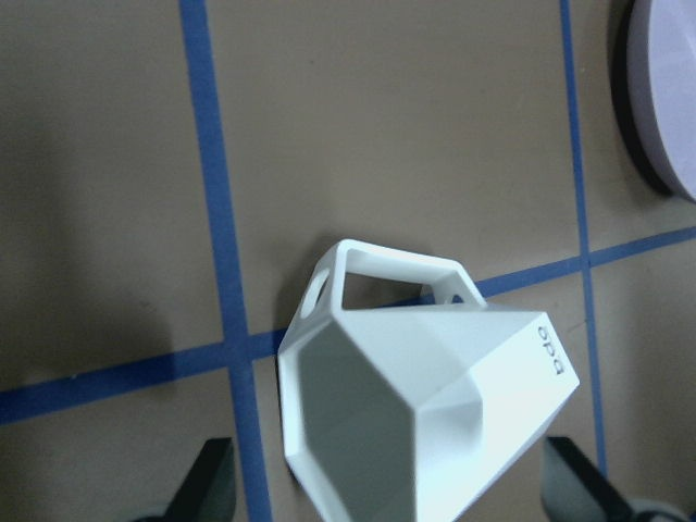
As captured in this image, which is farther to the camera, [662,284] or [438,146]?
[662,284]

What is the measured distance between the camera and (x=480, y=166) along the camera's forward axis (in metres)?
0.27

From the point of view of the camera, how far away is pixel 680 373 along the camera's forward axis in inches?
15.95

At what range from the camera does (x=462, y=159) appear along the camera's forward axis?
0.27 meters

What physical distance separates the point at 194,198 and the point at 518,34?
0.21 m

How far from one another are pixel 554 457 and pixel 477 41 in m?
0.22

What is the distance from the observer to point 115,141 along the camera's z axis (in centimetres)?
17.4

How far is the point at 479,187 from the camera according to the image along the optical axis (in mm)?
273

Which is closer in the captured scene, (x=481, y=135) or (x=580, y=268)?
(x=481, y=135)

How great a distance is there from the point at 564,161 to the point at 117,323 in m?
0.27

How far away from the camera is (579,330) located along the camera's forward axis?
326 mm

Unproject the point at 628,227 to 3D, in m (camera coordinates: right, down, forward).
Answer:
(0.196, -0.023, 0.358)

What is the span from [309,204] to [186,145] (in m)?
0.06

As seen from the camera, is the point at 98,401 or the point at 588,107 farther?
the point at 588,107

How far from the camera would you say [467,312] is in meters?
0.20

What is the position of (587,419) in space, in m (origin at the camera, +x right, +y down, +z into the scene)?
(0.155, 0.105, 0.332)

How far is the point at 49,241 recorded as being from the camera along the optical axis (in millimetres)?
164

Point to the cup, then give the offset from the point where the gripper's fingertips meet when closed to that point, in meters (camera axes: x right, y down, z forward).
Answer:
(435, 402), offset (0.014, -0.014, -0.004)
